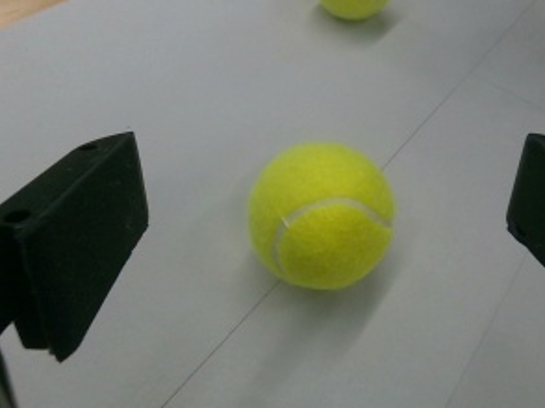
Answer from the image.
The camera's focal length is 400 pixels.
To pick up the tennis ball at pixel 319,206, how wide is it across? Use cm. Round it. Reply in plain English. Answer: Around 6 centimetres across.
